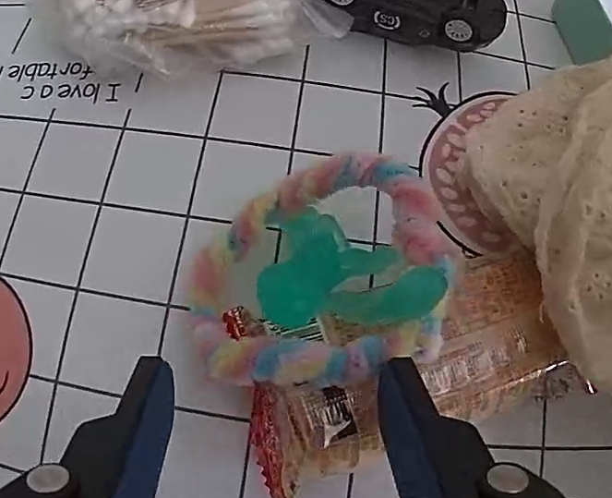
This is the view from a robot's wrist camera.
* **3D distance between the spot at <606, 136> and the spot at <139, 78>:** 15.5cm.
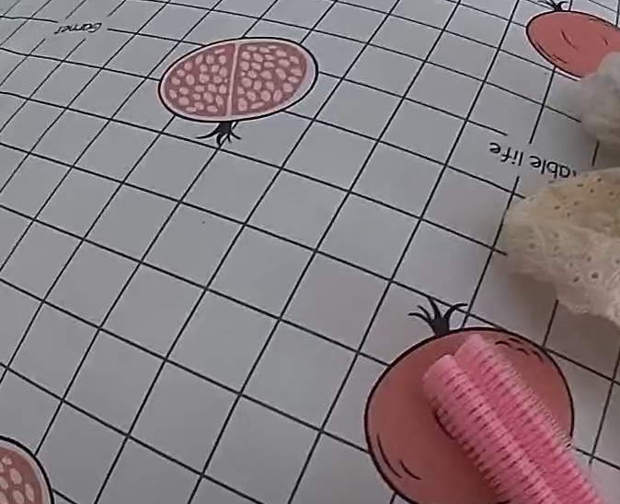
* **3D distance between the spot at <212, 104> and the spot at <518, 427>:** 18.4cm.
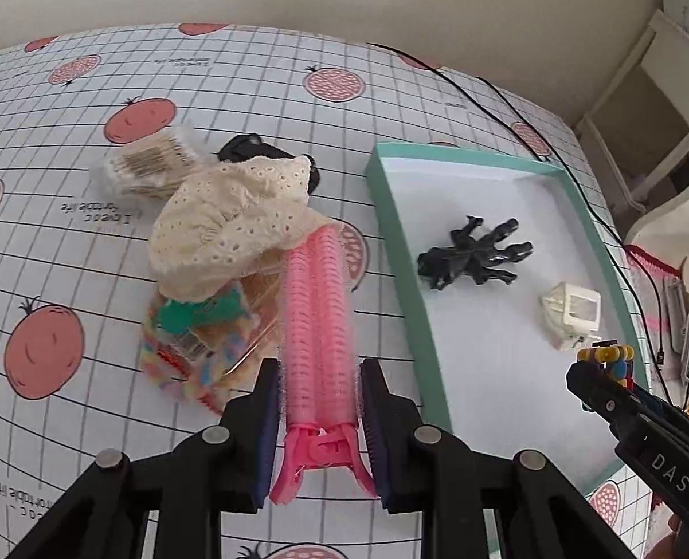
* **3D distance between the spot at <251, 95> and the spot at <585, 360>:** 34.4cm.
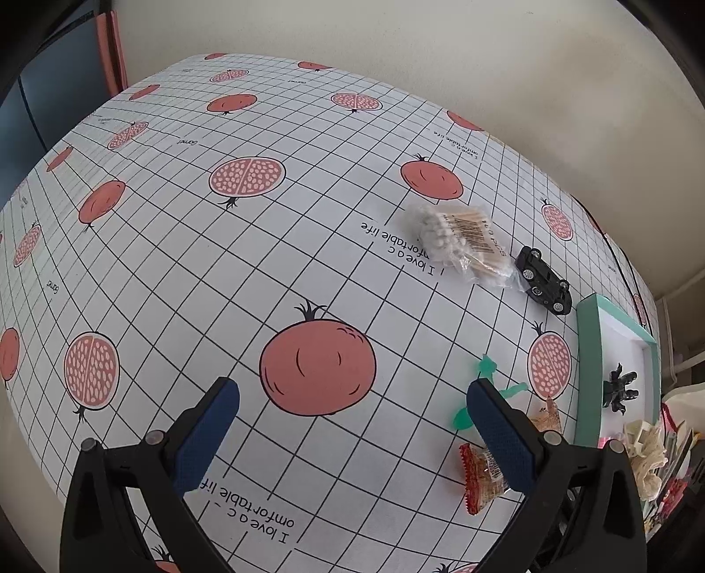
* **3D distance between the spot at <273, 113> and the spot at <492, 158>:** 29.7cm.
